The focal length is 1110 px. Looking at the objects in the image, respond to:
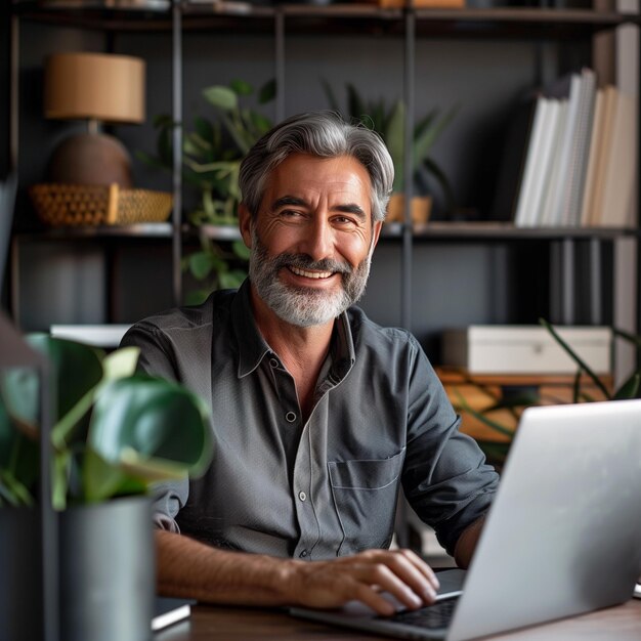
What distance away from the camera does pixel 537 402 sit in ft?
8.91

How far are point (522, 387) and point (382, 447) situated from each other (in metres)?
1.35

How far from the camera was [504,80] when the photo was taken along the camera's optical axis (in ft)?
11.2

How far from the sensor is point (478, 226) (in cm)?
308

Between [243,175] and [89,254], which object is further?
[89,254]

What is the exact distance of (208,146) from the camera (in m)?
3.13

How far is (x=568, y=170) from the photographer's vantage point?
310cm

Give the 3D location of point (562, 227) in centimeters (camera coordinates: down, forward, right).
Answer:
(-26, 311, 68)

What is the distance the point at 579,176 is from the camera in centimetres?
311

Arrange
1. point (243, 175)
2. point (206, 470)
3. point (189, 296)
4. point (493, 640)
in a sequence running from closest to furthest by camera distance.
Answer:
point (493, 640)
point (206, 470)
point (243, 175)
point (189, 296)

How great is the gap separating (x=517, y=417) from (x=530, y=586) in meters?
1.63

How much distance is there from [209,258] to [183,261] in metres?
0.12

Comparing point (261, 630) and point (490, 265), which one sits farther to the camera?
point (490, 265)

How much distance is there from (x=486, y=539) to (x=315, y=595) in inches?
8.6

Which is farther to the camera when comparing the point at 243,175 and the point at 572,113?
the point at 572,113

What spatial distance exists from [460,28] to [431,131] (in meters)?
0.35

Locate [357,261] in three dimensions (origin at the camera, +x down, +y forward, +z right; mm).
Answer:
(-107, 2008, 68)

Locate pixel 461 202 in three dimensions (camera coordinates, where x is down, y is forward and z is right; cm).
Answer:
(-36, 342, 43)

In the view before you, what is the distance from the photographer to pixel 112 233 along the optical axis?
9.61 ft

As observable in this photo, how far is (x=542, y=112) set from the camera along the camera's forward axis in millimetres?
3100

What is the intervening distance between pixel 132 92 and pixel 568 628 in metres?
2.27

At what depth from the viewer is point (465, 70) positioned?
3406 mm

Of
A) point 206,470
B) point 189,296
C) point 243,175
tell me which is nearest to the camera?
point 206,470
